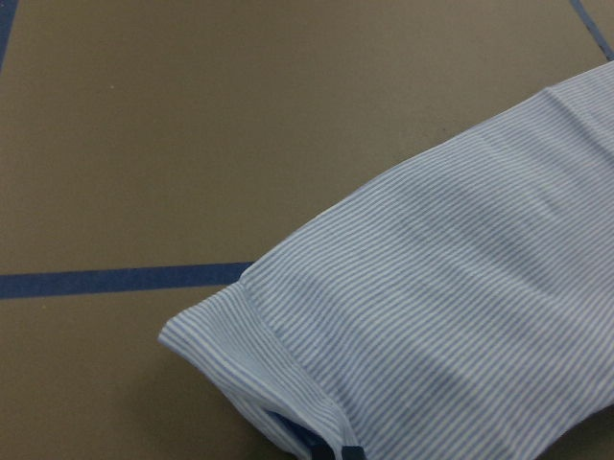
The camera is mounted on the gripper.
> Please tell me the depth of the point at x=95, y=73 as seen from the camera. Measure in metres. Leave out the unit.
0.228
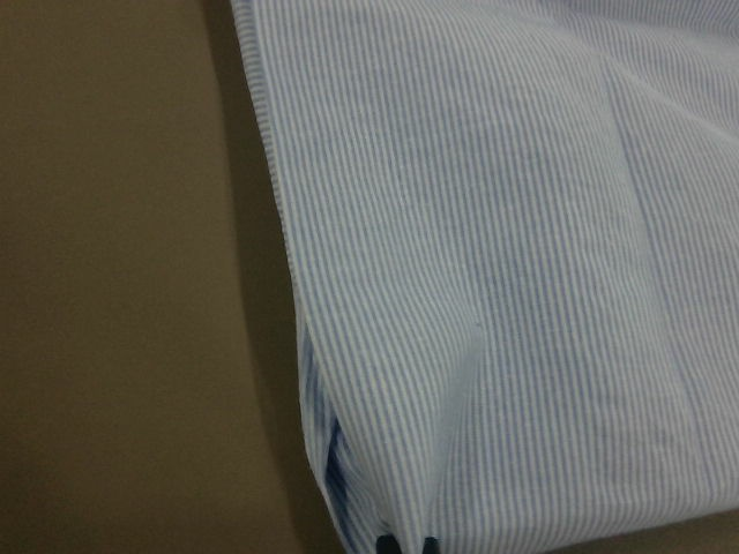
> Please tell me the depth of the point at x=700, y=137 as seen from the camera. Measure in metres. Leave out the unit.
0.209
